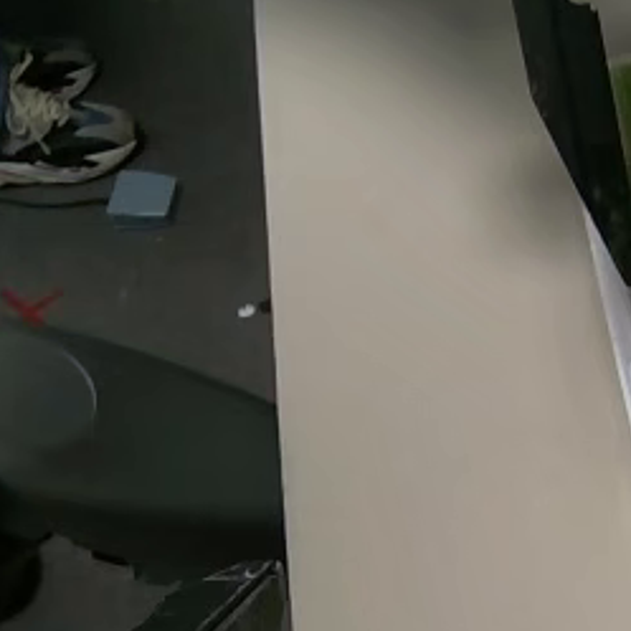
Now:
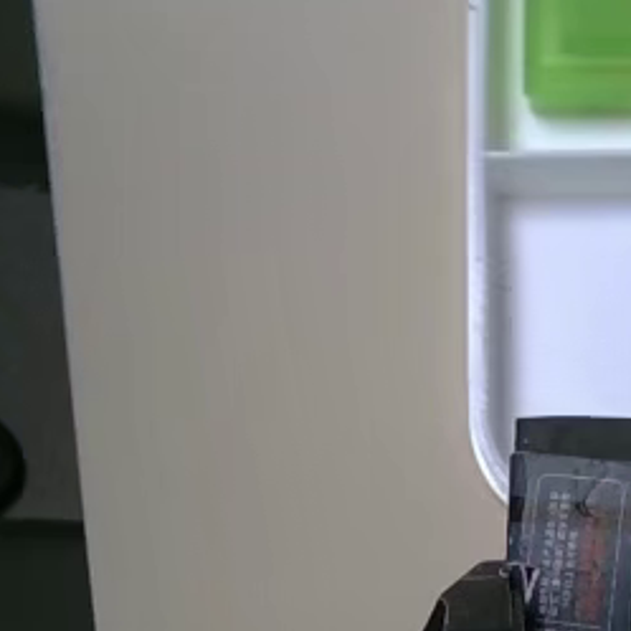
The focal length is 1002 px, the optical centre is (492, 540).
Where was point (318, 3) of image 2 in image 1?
[514, 442]
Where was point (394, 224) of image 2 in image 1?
[604, 605]
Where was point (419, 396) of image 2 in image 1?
out of view
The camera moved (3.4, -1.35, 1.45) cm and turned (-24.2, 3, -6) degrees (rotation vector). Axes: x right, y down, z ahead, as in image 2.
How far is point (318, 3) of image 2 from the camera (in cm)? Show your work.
In image 1: (514, 442)
Lens distortion: too large to triangulate
Depth ≈ 18.8 cm
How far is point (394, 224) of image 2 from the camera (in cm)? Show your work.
In image 1: (604, 605)
Lens distortion: small
Corrected for the turn = (604, 605) rotated by (24.2, -3, 6) degrees = (571, 177)
Parallax in x = 571 − 394 = 177 px
Pixels from centre = 571 − 492 = 79 px
Depth = (focal length × move right − pixels from centre × move ahead) / parallax = (1002 × 3.4 − 79 × 1.45) / 177 = (3406.8 − 114.55) / 177 = 3292.25 / 177 = 18.6 cm
